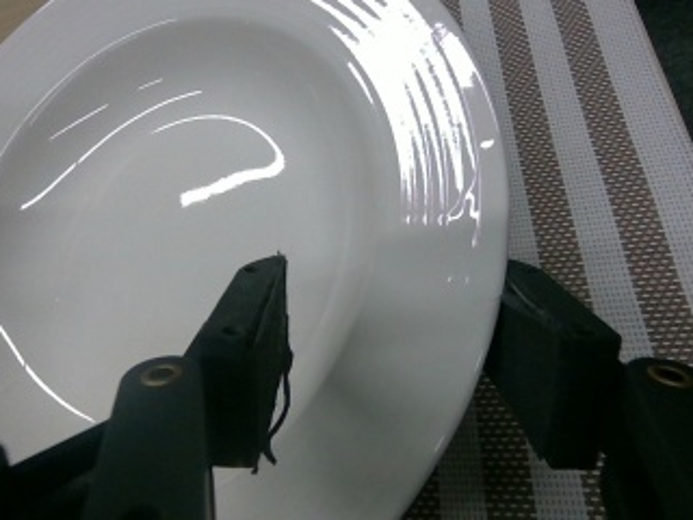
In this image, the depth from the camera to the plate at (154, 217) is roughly 17.1 centimeters.
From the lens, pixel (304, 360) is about 11.1 centimeters away.
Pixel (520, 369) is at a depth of 8.0 centimeters.
